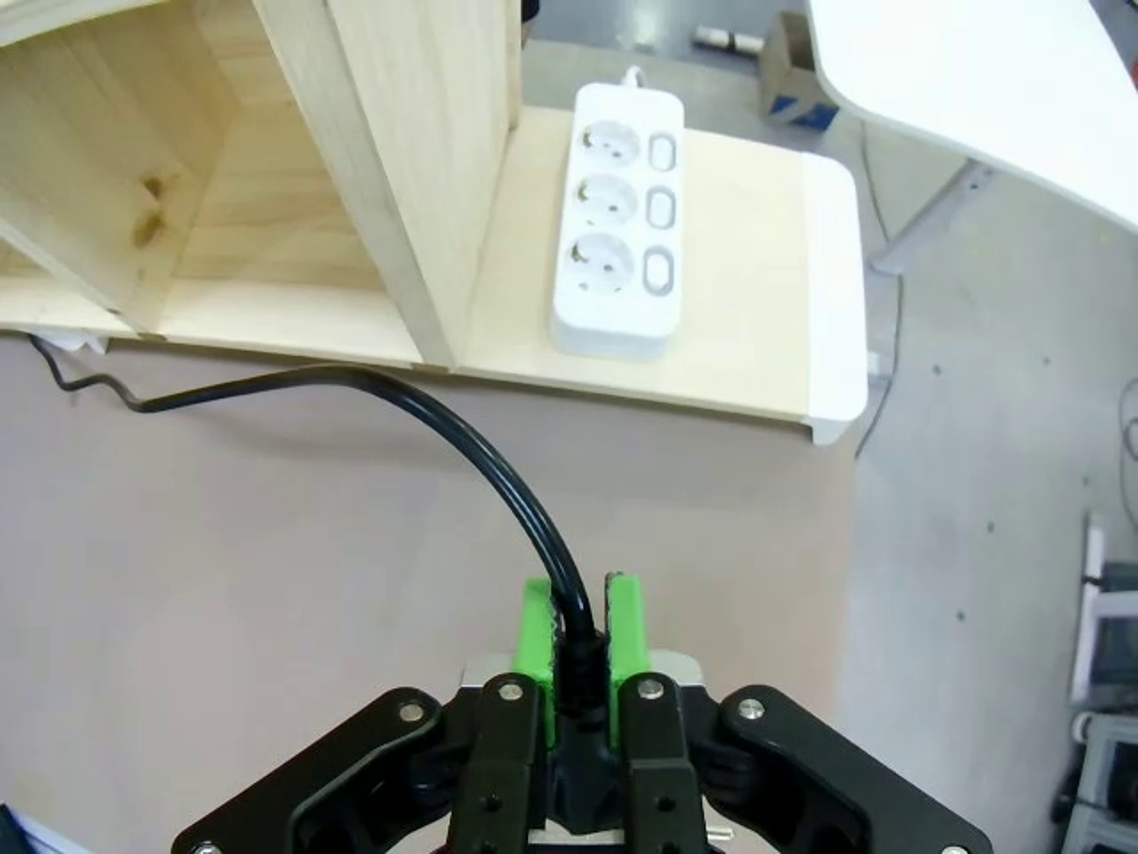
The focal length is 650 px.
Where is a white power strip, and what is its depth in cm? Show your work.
Pixel: (617, 283)
Opposite edges: (563, 208), (681, 219)
Apparent size = sqrt((681 - 563)^2 + (219 - 208)^2) = 119 px
Real size: about 6.8 cm
Depth = focal length * real size / apparent size = 650 * 6.8 / 119 = 37.1 cm
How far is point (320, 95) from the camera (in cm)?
13.4
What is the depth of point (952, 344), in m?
1.41
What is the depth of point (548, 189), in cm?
39.8
